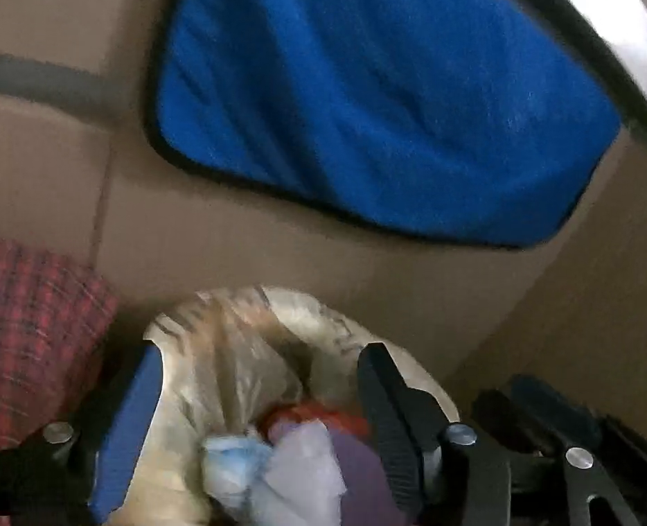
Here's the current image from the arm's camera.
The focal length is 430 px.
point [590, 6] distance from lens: 19.5 centimeters
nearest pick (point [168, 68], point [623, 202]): Point [168, 68]
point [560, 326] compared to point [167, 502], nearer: Point [167, 502]
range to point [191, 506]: 15.7 centimeters
